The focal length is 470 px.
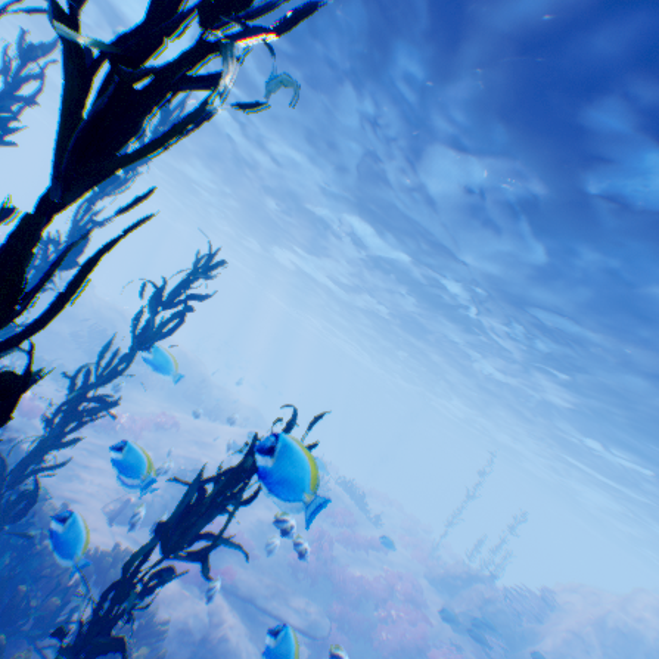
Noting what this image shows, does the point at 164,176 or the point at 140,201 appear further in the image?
the point at 164,176

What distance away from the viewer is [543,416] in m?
27.6

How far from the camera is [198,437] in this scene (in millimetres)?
21610

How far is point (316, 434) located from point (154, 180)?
49.5 meters

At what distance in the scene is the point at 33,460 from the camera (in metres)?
6.31

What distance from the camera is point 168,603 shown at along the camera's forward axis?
1081 cm

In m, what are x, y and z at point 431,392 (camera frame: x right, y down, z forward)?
(10.24, 6.31, 48.09)

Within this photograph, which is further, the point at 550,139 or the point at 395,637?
the point at 395,637

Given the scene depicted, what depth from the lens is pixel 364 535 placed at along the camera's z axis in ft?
78.7

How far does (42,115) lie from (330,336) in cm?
4617

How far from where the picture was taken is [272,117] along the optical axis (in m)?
16.1

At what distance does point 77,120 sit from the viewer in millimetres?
1726

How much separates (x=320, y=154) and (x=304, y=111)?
80.3 inches

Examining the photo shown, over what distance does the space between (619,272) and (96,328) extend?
2398 cm

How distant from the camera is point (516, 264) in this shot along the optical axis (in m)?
14.2

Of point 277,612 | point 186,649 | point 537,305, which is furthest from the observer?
point 537,305

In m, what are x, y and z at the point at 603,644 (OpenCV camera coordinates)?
(10.64, 12.22, 18.94)

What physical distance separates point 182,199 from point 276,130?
3034 centimetres

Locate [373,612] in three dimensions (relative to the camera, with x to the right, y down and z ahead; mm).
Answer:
(1659, 10694, 18299)

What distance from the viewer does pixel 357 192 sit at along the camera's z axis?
16979mm

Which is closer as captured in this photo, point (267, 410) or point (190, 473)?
point (190, 473)

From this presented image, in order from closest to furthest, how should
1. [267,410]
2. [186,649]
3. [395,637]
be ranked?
[186,649] < [395,637] < [267,410]

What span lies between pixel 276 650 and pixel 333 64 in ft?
38.3
